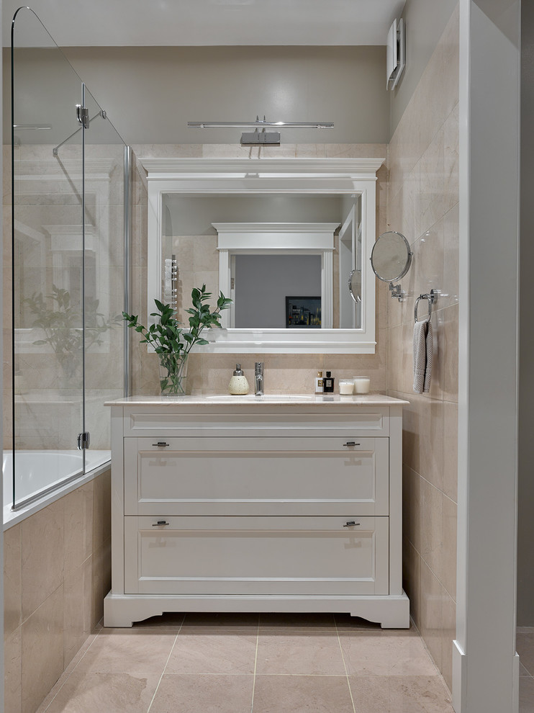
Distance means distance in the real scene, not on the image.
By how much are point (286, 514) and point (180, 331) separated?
1.07 metres

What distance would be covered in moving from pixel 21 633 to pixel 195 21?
269 cm

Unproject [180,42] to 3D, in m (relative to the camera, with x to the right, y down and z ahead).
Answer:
(-0.45, -1.63, 2.73)

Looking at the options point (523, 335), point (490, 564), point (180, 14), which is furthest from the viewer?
point (180, 14)

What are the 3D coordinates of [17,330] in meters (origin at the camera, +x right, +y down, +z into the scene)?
(-0.79, -0.08, 1.67)

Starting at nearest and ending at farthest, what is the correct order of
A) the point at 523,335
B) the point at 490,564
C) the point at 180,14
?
the point at 490,564
the point at 523,335
the point at 180,14

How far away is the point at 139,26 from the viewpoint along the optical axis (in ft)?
8.59

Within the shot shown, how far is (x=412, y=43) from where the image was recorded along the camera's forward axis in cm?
231

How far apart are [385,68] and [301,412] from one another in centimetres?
188

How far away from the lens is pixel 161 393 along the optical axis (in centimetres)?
268

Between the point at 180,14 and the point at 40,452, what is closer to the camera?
the point at 40,452

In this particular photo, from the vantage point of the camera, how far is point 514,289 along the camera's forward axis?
1558 millimetres

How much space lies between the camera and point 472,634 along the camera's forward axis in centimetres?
155

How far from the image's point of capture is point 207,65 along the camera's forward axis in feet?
9.07

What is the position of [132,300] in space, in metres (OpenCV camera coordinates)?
(-0.71, -0.29, 2.78)

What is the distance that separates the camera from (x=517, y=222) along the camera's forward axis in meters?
1.55

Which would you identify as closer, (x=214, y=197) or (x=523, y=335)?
(x=523, y=335)

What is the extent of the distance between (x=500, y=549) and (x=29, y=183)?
187cm

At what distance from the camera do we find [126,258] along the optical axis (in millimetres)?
2713

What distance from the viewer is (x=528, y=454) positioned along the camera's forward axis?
2111mm

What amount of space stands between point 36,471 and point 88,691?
75cm

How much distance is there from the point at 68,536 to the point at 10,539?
0.44 meters

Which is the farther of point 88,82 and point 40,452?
point 88,82
